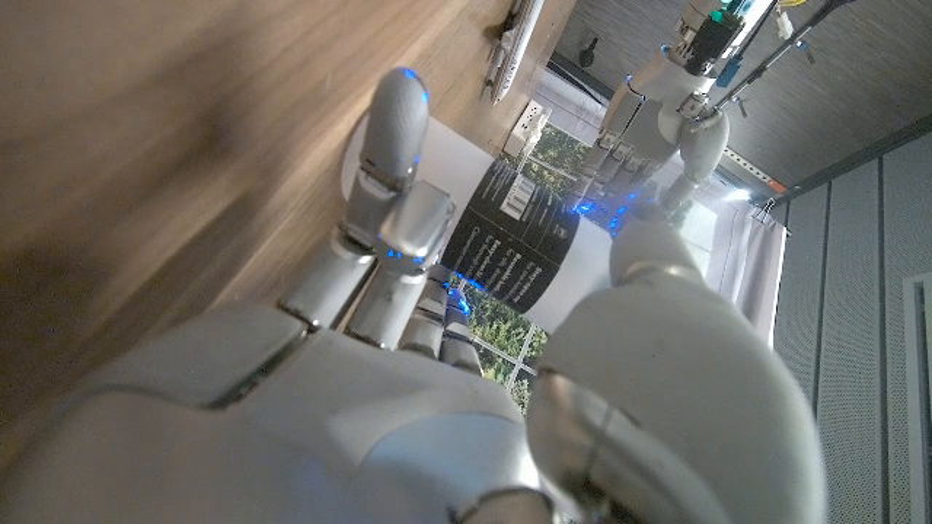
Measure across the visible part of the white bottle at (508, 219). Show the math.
True size ≈ 5.4 cm
Edge pixels: (471, 278), (532, 183)
Size in the image = √((532 − 471)² + (278 − 183)²) = 113 px
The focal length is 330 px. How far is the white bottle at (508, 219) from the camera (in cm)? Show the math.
Distance from the camera = focal length × true size / size in the image = 330 × 5.4 / 113 = 15.8 cm
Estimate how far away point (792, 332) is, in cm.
149.4
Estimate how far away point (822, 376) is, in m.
1.321
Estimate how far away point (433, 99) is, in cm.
23.0
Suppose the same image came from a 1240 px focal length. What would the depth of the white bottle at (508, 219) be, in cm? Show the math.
Distance from the camera = focal length × true size / size in the image = 1240 × 5.4 / 113 = 59.3 cm
